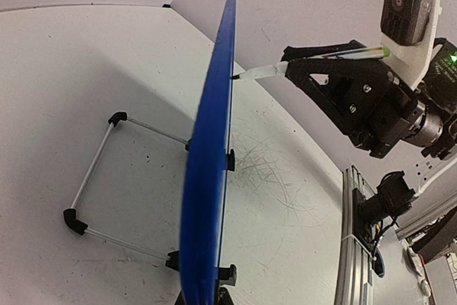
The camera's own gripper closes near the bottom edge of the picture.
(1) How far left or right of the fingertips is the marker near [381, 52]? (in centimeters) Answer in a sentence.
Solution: The off-center distance of the marker near [381, 52] from the gripper centerline is 14.0 cm to the right.
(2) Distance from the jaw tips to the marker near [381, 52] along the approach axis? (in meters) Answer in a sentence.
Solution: The approach depth from the fingertips to the marker near [381, 52] is about 0.124 m.
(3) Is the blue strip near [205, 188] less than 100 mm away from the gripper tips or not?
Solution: yep
